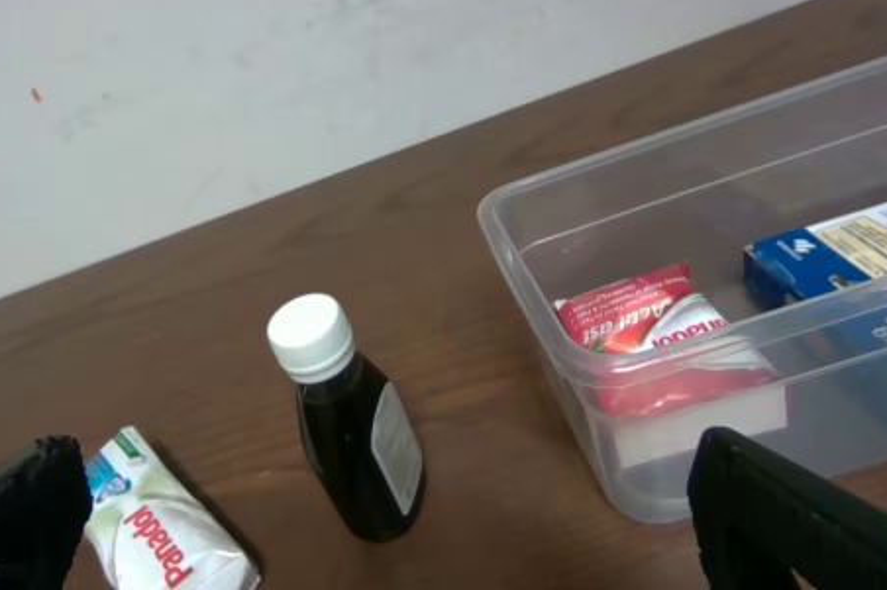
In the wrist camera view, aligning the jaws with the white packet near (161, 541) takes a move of 9 cm left and 17 cm down.
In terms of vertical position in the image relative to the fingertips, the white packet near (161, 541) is further down.
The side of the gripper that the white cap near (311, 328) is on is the left.
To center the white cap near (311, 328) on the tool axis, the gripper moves 2 cm left and 6 cm down.
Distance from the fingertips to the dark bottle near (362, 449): 17 cm.
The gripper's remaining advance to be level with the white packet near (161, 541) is 12 cm.
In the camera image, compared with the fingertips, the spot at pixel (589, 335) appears higher.
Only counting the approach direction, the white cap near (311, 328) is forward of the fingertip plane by 13 cm.
